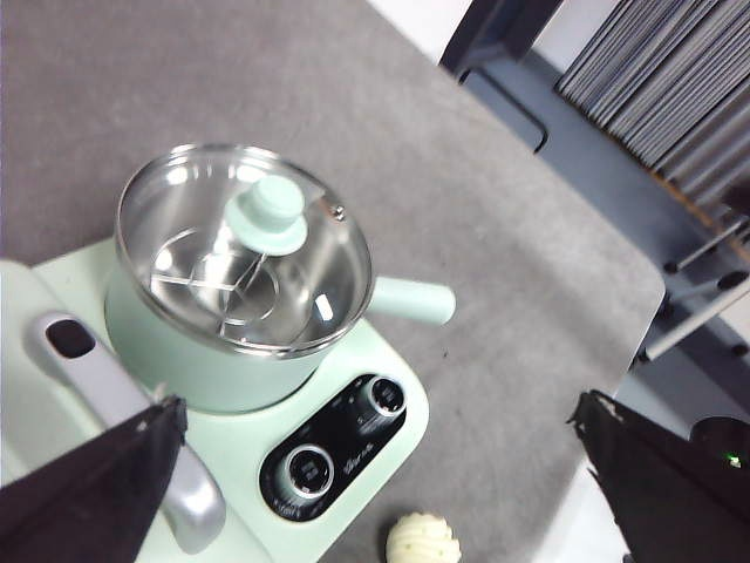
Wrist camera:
**Quick sanity check: is the pleated bun closer than 0.1 m to the end effector tips? Write 1 for yes and 0 for no.**
0

**Side offset from my fingertips to the steamer in m?**
0.097 m to the left

**Distance from the jaw tips to the steamer along the approach axis in m?**
about 0.229 m

